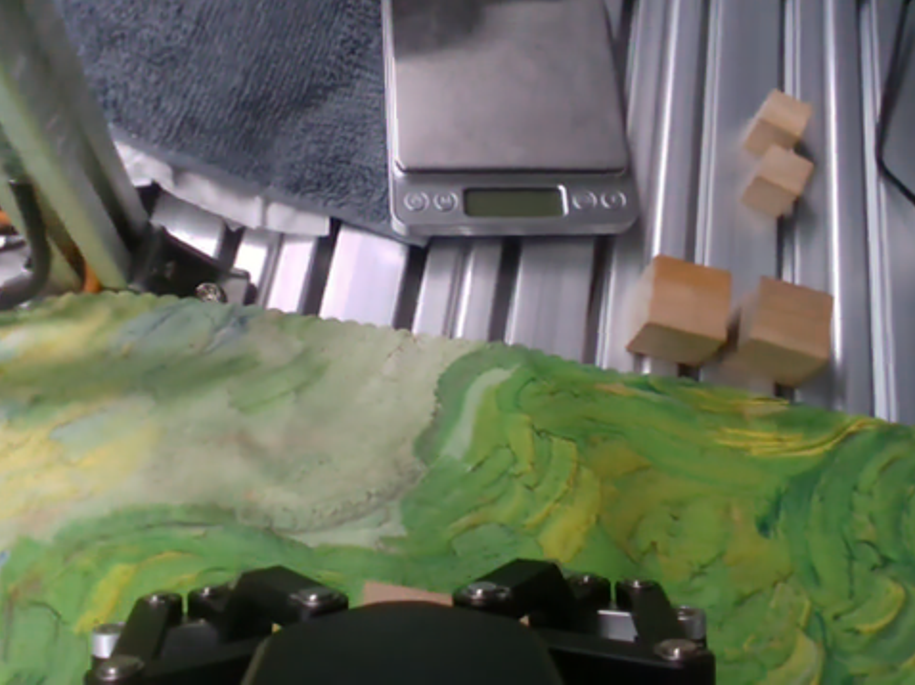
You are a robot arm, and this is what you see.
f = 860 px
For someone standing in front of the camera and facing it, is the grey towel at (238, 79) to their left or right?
right
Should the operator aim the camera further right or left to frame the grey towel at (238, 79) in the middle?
left
